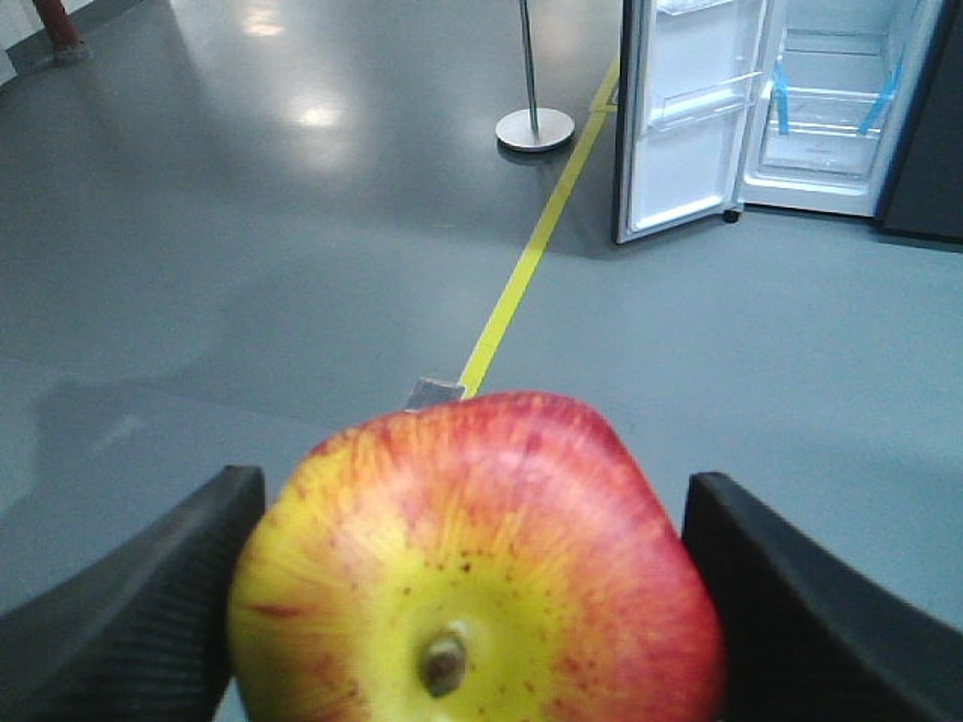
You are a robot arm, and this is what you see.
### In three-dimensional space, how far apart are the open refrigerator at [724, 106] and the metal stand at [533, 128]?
Somewhere around 85.8cm.

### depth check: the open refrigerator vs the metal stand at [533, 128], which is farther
It's the metal stand.

